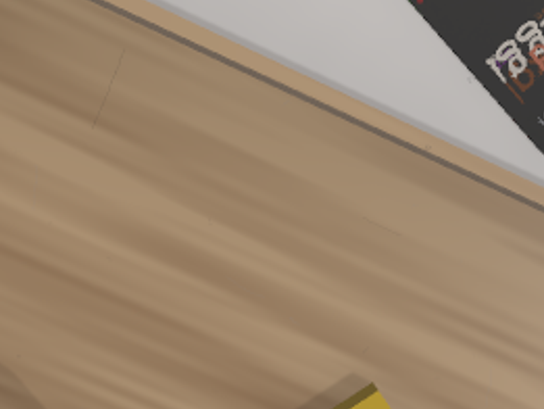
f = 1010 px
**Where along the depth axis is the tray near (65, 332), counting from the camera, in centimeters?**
17.0

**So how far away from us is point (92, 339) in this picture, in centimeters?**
17.1

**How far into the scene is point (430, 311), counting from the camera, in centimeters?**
17.8

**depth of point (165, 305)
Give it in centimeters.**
17.2

